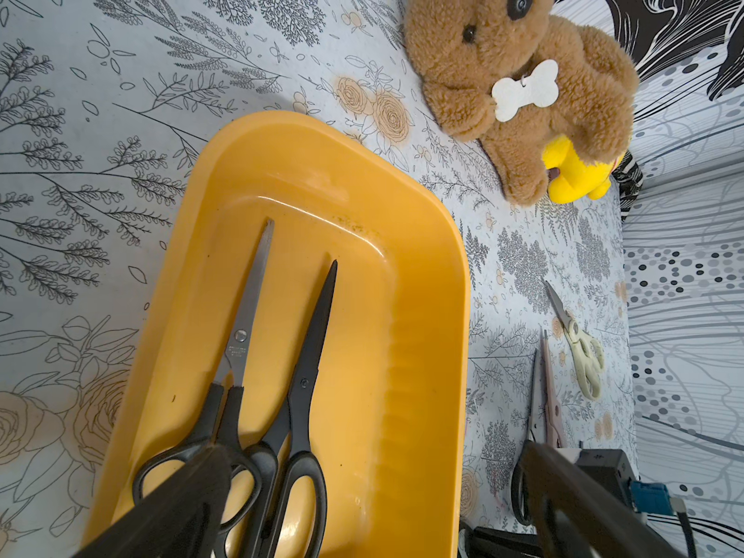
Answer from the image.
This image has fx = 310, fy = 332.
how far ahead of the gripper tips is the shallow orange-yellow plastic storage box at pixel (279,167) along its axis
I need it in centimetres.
Along where the gripper points, the separation between its tips and the shallow orange-yellow plastic storage box at pixel (279,167) is 11.7cm.
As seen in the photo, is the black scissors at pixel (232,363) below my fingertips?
No.
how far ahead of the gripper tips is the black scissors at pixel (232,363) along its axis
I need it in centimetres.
Along where the gripper points, the separation between its tips and the black scissors at pixel (232,363) is 6.6cm.
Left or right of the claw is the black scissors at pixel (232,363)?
For alignment with the black scissors at pixel (232,363), the direction of travel is left.
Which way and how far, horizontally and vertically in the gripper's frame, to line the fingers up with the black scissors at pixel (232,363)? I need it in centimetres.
To line the gripper up with the black scissors at pixel (232,363) in its own frame, it should move 7.2cm to the left and 2.2cm down.
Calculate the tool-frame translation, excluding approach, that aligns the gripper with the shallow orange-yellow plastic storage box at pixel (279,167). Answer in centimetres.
To line the gripper up with the shallow orange-yellow plastic storage box at pixel (279,167) in its own frame, it should move 5.0cm to the left and 6.2cm up.
